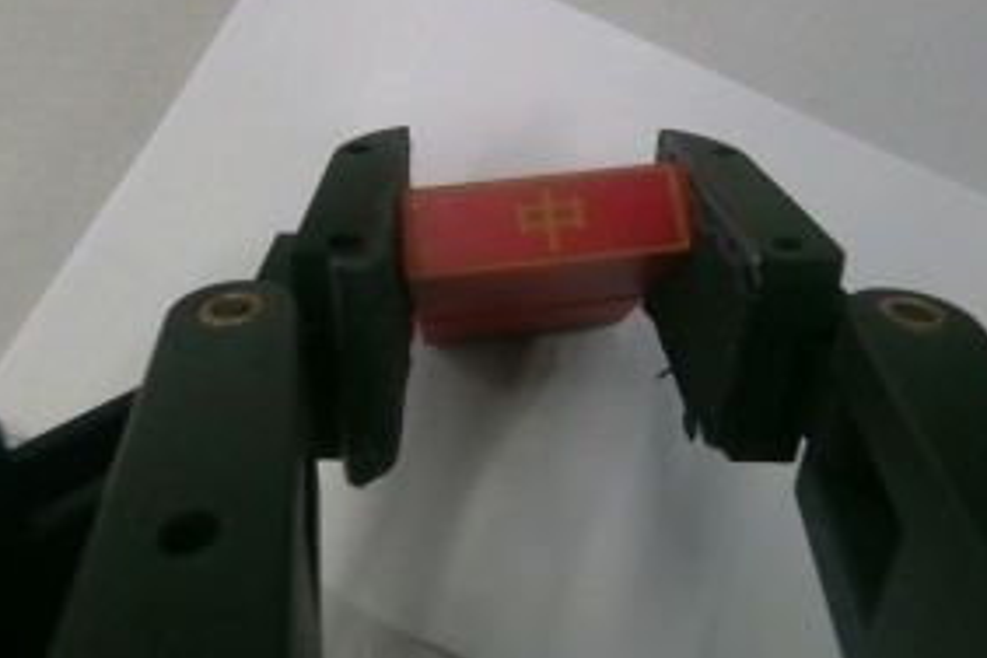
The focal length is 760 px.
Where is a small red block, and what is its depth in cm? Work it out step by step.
Location: (544, 257)
Edge pixels: (408, 268), (690, 239)
Size in pixels = sqrt((690 - 408)^2 + (268 - 239)^2) = 283 px
Actual size: about 3.5 cm
Depth = focal length * actual size / size in pixels = 760 * 3.5 / 283 = 9.4 cm
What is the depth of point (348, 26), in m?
0.14
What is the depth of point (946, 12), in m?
0.15
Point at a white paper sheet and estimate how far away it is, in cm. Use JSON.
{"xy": [509, 530], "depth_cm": 11.8}
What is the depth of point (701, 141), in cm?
10.3
